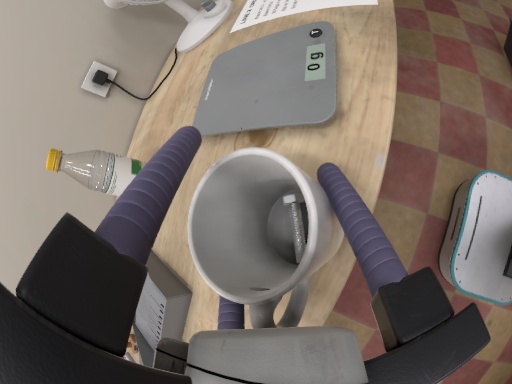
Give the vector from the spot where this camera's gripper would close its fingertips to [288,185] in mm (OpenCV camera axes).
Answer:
(30, -1, 24)

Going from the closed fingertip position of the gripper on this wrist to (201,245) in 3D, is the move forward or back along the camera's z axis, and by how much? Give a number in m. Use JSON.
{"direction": "back", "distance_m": 0.023}

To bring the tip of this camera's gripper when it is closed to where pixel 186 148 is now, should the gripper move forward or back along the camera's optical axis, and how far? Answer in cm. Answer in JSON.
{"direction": "back", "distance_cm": 5.4}

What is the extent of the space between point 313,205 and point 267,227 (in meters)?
0.114

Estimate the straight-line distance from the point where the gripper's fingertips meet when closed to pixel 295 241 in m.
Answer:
0.060

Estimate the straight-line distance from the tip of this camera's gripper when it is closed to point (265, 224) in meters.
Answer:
0.058

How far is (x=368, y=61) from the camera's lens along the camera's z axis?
0.561 feet

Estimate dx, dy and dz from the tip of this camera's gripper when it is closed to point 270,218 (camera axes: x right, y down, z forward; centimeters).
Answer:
(1.7, 3.0, 4.6)

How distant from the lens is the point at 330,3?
20.6cm

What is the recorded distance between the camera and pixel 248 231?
163mm

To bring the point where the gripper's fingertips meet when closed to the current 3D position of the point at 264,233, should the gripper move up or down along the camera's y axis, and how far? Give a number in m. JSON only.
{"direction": "down", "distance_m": 0.043}

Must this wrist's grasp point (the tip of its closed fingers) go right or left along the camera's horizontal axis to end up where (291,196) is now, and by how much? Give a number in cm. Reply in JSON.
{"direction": "right", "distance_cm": 3.2}

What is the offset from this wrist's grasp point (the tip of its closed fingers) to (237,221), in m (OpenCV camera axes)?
(-0.011, 0.027, 0.011)

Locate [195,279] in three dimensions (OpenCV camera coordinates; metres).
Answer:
(-0.088, 0.127, 0.264)

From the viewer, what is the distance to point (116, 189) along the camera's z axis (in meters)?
0.251

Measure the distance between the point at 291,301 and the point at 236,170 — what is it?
0.340ft

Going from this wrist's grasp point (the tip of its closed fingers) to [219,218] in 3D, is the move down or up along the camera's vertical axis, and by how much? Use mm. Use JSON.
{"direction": "down", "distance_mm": 23}

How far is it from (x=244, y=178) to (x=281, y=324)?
10.1 cm

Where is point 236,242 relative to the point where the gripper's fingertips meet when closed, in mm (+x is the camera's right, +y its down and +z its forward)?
(-11, 42, 5)

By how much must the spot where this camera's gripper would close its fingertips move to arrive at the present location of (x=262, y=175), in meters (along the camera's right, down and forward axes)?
(0.008, -0.006, -0.005)
